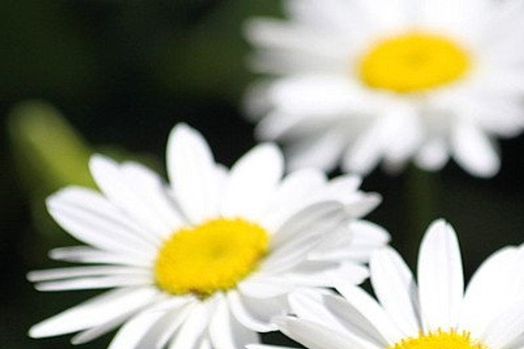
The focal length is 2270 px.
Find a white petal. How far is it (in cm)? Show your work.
Location: (96, 311)
Edges: (29, 333), (157, 291)
Apparent size = √((157 − 29)² + (333 − 291)²) = 135 px
Actual size ≈ 1.9 cm
Distance from the camera = focal length × actual size ÷ apparent size = 2270 × 1.9 ÷ 135 = 31.9 cm
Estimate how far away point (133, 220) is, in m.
0.333
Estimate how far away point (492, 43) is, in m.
0.474
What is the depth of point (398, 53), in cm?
46.7
